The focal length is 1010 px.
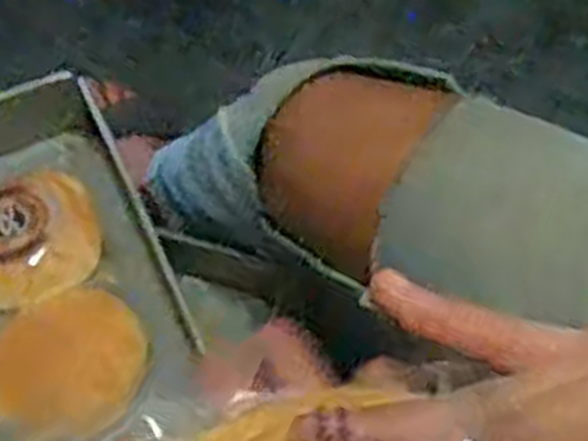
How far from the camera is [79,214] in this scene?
779mm

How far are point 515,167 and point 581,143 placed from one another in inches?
2.01

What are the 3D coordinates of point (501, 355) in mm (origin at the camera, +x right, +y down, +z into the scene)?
(60, 39, 289)

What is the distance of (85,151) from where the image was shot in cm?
83.3

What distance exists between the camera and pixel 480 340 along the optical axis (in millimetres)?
292

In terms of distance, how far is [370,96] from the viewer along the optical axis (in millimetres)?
589

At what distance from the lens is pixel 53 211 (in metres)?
0.761

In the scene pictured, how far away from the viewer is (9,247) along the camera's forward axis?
75.7 cm

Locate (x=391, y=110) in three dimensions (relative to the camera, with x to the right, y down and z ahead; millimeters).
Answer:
(58, -65, 588)

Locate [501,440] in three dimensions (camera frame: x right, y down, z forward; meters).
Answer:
(0.051, 0.054, 0.246)

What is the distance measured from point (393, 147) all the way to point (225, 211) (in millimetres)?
238

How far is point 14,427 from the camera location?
72.8 cm

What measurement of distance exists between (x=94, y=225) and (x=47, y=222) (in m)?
0.040

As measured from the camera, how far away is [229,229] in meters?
0.800

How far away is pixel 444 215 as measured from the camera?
20.38 inches
